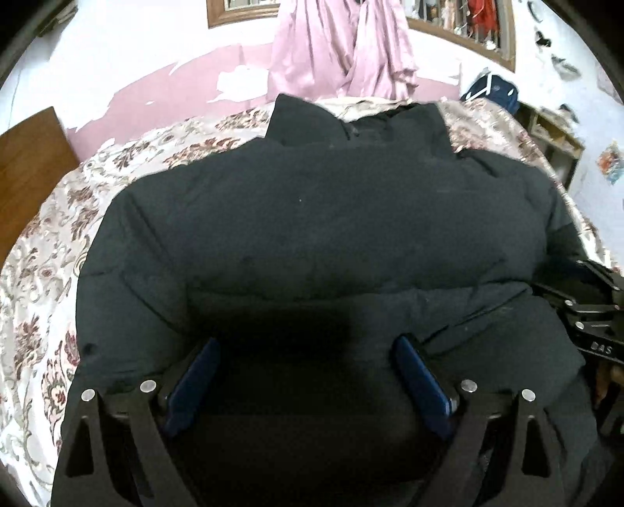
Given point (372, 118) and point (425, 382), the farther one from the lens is point (372, 118).
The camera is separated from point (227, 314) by one hundred twenty-six millimetres.
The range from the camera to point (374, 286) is one hundred forty-one millimetres.
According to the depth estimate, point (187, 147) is three hundred sixty millimetres from the camera.
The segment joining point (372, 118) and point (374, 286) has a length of two hundred forty-three millimetres.
